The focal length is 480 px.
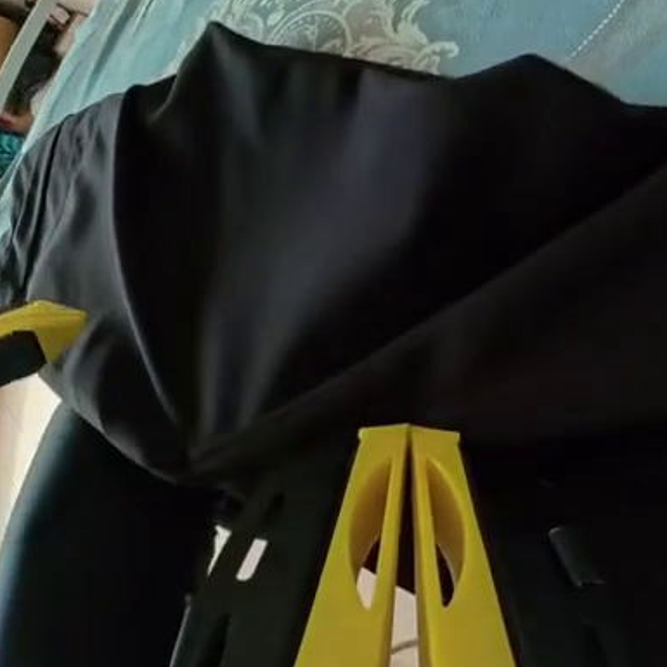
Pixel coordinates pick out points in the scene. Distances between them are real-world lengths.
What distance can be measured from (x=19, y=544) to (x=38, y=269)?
303 millimetres

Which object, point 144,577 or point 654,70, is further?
point 144,577

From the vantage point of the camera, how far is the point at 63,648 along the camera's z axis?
1.040 ft

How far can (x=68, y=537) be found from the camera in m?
0.362

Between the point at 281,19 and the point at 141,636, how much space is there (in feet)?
1.865

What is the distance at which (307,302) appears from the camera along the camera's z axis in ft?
0.948

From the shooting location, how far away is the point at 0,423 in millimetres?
2592

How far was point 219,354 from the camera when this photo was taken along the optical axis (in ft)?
1.092

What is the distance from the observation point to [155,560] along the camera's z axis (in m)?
0.382

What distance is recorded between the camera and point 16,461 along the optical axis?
2.316 metres

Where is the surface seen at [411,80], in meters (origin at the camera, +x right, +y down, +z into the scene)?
(0.043, -0.158, 0.284)

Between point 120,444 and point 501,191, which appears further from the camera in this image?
point 120,444

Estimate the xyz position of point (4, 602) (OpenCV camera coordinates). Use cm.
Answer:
(-30.6, 21.5, 33.8)

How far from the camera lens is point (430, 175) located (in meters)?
0.250

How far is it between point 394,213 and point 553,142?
0.090 m

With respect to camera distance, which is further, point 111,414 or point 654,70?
point 111,414

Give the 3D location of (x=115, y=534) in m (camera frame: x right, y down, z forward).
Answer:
(-0.193, 0.161, 0.373)

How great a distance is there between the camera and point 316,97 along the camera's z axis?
32.1 centimetres

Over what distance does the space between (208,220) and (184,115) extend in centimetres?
10.4

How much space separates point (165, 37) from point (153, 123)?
295 millimetres

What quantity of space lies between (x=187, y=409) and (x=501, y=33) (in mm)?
330
